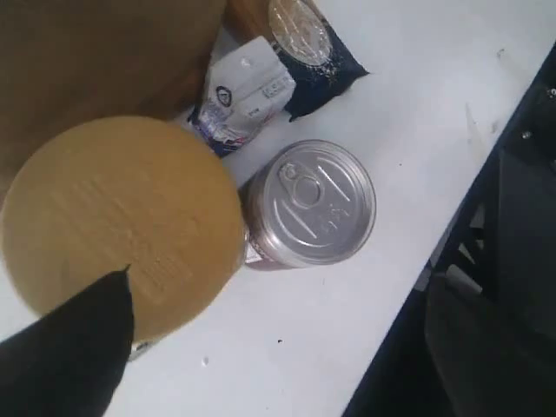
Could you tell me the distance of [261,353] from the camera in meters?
0.334

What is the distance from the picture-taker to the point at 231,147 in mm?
329

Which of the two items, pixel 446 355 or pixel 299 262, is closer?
pixel 446 355

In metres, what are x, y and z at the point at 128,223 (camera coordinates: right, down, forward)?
(-0.060, 0.014, 0.175)

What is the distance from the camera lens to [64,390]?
86mm

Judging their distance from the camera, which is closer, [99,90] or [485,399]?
[485,399]

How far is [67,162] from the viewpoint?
17.4 centimetres

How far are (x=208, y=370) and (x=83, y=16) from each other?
0.840 feet

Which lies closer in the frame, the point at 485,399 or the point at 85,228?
the point at 485,399

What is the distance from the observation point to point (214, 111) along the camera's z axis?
11.21 inches

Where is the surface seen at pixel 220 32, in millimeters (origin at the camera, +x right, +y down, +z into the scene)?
(-51, -141, 387)

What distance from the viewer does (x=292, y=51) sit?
14.54 inches

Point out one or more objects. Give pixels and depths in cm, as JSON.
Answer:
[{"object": "small carton", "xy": [243, 87], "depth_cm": 26.7}, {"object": "yellow-lidded jar", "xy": [122, 217], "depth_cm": 17.4}, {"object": "silver-topped can", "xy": [317, 204], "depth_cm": 25.0}]

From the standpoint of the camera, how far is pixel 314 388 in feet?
1.112

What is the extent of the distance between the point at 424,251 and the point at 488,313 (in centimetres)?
32.5

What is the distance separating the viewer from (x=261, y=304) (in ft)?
1.126

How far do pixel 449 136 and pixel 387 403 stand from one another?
0.265m

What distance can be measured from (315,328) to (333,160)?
6.33 inches
